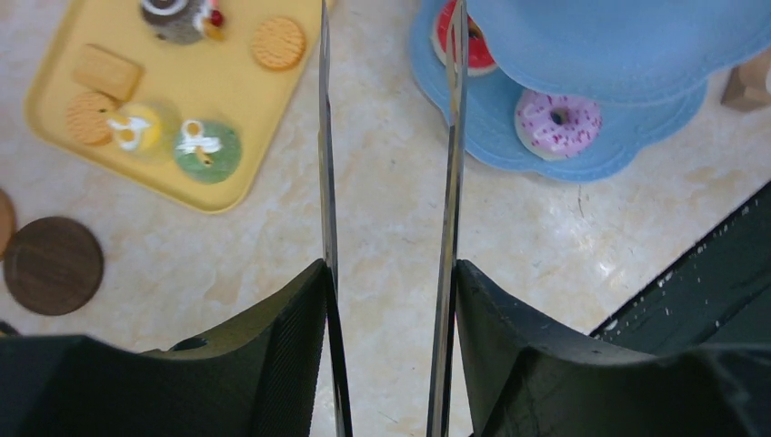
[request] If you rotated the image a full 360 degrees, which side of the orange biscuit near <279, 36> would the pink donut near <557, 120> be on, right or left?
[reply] Right.
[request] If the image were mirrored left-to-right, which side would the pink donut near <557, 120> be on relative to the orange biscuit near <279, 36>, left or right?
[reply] Left.
